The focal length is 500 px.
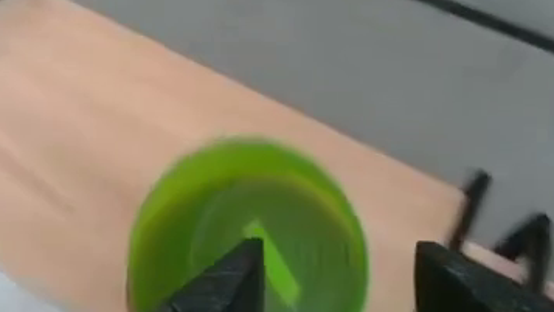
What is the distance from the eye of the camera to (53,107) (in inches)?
14.79

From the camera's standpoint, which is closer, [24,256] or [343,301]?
[343,301]

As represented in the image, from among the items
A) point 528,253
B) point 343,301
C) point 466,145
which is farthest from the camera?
point 466,145

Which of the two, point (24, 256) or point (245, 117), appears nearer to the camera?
point (24, 256)

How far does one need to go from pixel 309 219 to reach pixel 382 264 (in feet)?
0.240

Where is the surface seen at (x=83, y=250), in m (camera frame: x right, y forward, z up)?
(-0.124, 0.322, -0.061)

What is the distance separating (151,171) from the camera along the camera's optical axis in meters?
0.354

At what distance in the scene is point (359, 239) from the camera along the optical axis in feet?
0.838

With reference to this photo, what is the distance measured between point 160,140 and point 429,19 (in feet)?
5.472

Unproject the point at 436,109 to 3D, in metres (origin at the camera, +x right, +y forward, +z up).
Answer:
(0.517, 1.614, 0.149)

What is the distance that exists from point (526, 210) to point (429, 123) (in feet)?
1.276

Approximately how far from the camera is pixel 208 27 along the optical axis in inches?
69.56

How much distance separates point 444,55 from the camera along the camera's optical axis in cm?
174.1

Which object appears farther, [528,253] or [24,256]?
[528,253]

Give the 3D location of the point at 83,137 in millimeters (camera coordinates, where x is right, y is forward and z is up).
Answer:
(-139, 364, 13)

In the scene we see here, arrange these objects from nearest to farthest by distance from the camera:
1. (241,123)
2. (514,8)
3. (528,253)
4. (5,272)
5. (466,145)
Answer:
(5,272)
(241,123)
(528,253)
(466,145)
(514,8)

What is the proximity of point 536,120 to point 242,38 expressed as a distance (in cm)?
101.1

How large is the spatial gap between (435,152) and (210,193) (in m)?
1.350

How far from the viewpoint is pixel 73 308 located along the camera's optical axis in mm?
304

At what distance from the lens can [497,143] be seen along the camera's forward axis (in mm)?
1553

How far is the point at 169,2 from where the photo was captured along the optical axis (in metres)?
1.823

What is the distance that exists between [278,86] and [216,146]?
1.387 metres

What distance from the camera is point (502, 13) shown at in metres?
1.859
